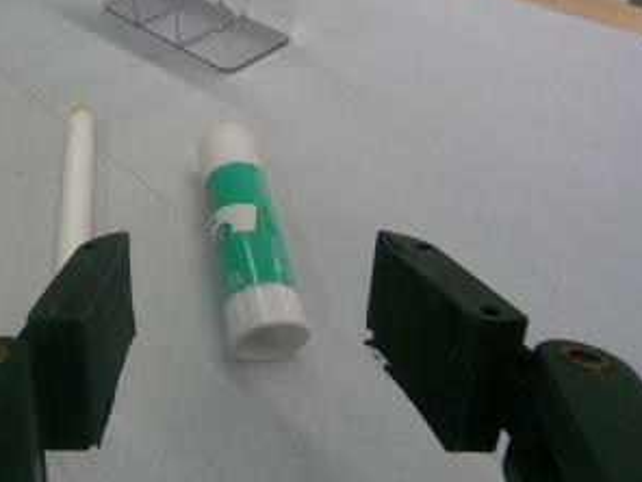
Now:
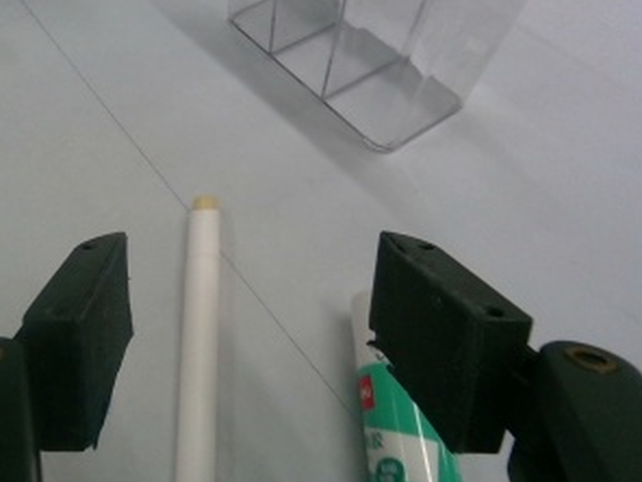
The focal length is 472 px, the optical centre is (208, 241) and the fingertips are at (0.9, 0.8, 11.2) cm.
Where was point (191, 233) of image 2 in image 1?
[69, 129]
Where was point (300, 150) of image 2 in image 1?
[163, 81]
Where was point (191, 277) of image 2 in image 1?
[68, 156]
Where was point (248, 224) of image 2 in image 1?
[120, 128]
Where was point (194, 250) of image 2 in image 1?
[70, 139]
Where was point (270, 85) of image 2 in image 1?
[138, 44]
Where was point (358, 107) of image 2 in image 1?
[208, 49]
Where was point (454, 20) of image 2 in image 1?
out of view
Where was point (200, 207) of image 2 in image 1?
[76, 111]
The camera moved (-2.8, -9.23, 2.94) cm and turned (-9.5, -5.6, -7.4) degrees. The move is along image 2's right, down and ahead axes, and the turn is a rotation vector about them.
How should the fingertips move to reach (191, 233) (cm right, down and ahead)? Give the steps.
Match in image 1: (69, 129)
Lens distortion: small
Corrected for the turn = (69, 129) rotated by (9.5, 5.6, 7.4) degrees = (132, 31)
Shift in y = 31 − 233 = -202 px
Pixels from centre = 31 − 241 = -210 px
Depth = (focal length × move down − pixels from centre × move ahead) / shift = (472 × (-9.23) − (-210) × 2.94) / (-202) = (-4356.56 − (-617.4)) / (-202) = -3739.16 / (-202) = 18.5 cm
Right of the camera = (x − centre x) × depth / focal length = (191 − 208) × 18.5 / 472 = -0.7 cm
Down from the camera = (y − centre y) × depth / focal length = (233 − 241) × 18.5 / 472 = -0.3 cm
Offset = (right, down, depth) − fingertips = (-0.7, -0.3, 18.5) − (0.9, 0.8, 11.2) = (-1.6, -1.1, 7.3) cm
If I closed now, would that point be between the fingertips? no
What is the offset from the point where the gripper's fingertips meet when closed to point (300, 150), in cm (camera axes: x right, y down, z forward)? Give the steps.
Match in image 1: (163, 81)
Lens distortion: small
Corrected for the turn = (163, 81) rotated by (9.5, 5.6, 7.4) degrees = (235, -14)
Shift in y = -14 − 150 = -164 px
Pixels from centre = -14 − 241 = -255 px
Depth = (focal length × move down − pixels from centre × move ahead) / shift = (472 × (-9.23) − (-255) × 2.94) / (-164) = (-4356.56 − (-749.7)) / (-164) = -3606.86 / (-164) = 22.0 cm
Right of the camera = (x − centre x) × depth / focal length = (300 − 208) × 22.0 / 472 = 4.3 cm
Down from the camera = (y − centre y) × depth / focal length = (150 − 241) × 22.0 / 472 = -4.2 cm
Offset = (right, down, depth) − fingertips = (4.3, -4.2, 22.0) − (0.9, 0.8, 11.2) = (3.4, -5.0, 10.8) cm
If I closed now, would that point be between the fingertips? no
